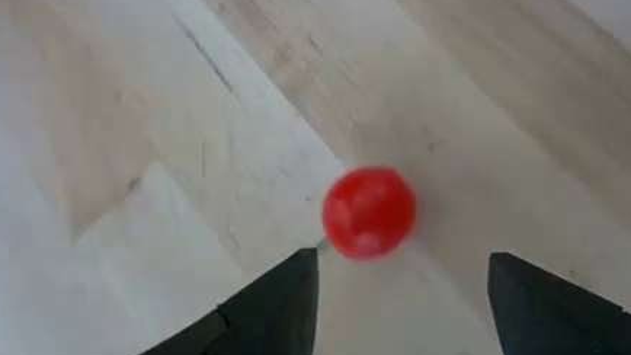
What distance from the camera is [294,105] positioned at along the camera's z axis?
147mm

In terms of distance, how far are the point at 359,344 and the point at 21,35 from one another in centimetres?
16.7

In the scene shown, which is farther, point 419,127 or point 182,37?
point 182,37

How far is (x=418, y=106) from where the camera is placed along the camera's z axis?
133mm

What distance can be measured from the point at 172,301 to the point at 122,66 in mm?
82

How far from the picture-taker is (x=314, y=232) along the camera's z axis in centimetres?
14.0

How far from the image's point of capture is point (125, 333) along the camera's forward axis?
0.16 meters

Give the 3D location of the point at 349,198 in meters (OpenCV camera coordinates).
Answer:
(0.009, 0.005, 0.119)

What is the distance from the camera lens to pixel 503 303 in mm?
93

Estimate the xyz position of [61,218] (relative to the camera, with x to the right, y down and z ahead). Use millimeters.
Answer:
(-88, 15, 173)

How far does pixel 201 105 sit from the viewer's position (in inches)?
6.21

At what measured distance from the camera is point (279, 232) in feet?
0.47

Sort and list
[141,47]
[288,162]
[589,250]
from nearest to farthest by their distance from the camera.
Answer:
[589,250] < [288,162] < [141,47]

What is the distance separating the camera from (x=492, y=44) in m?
0.13

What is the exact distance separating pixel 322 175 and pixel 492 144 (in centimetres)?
5.0

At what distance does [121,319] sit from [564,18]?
16.4 cm

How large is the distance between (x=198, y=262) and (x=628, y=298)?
12.3 cm

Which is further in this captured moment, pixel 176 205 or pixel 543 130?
pixel 176 205

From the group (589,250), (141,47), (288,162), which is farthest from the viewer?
(141,47)

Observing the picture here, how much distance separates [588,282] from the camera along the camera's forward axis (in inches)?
4.49

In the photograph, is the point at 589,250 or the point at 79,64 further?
the point at 79,64

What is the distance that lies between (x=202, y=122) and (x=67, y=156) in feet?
0.18

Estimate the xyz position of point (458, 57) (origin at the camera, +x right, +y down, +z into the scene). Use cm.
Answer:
(4.1, -3.4, 13.1)
